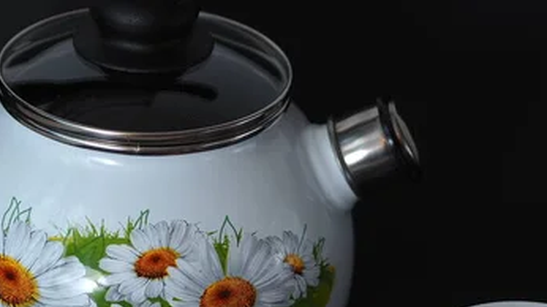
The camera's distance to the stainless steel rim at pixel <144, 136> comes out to 1.23 metres.
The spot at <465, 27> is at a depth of 1.53 metres.
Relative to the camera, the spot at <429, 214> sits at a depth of 1.53 metres.
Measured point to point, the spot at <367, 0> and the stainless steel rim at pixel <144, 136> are 0.32 metres apart.
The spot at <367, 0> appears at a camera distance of 1.51 metres.
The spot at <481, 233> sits 1.50 metres from the camera.
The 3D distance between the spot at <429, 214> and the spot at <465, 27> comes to 0.11 metres.
